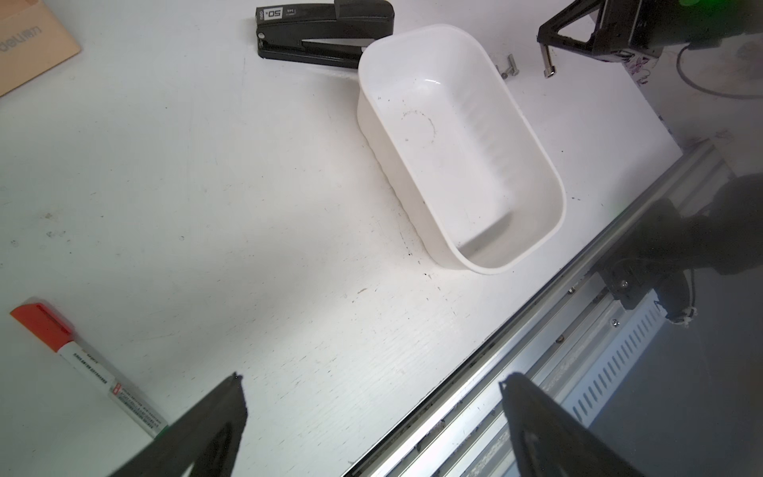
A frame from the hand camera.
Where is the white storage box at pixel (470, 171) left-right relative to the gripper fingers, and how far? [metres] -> right: 0.117 metres
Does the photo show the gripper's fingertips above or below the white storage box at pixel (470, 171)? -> below
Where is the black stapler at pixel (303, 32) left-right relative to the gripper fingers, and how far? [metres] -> left: 0.079 metres
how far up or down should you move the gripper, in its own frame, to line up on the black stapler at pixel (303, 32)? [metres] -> up: 0.140 metres
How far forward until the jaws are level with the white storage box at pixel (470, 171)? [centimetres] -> 27.4 centimetres
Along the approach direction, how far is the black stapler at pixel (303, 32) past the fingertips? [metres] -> 0.283 metres
